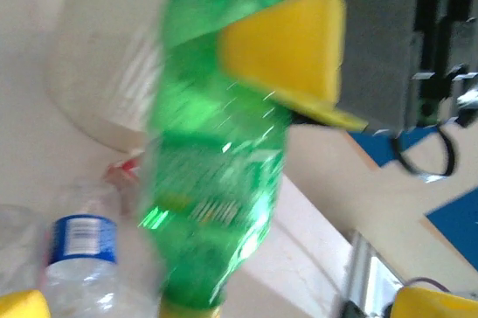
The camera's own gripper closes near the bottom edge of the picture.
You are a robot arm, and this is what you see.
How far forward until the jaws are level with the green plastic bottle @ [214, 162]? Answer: 4.1 centimetres.
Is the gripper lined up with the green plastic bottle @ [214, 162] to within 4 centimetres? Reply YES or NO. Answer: YES
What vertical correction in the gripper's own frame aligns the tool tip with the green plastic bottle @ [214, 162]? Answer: Up: 2.5 centimetres.
